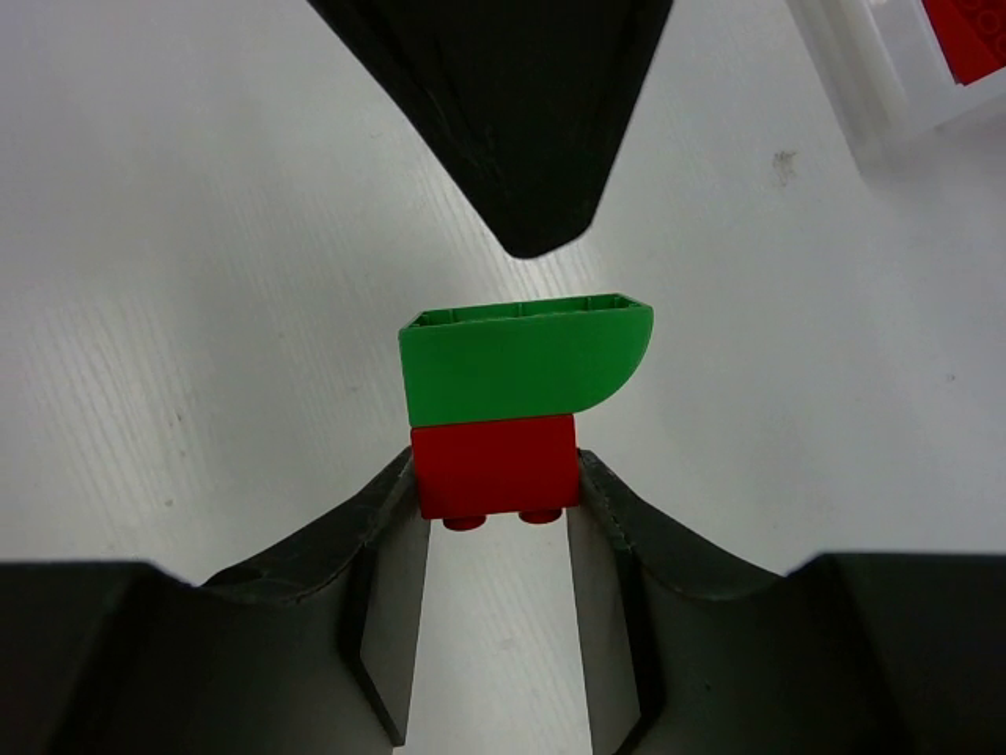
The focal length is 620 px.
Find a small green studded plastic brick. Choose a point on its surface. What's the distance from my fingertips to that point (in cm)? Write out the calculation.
Where the fingertips would meet: pixel (497, 462), depth ≈ 14.9 cm
Small green studded plastic brick: pixel (546, 357), depth ≈ 11.6 cm
Ahead = object depth − fingertip depth = 11.6 − 14.9 = -3.3 cm
Right of the fingertips ≈ 0.9 cm
Down from the fingertips ≈ -2.4 cm
Total distance = √(ahead² + right² + down²) = √((-3.3)² + 0.9² + (-2.4)²) = 4.2 cm
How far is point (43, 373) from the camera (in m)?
0.253
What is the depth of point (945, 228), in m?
0.328
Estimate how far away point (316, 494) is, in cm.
26.2
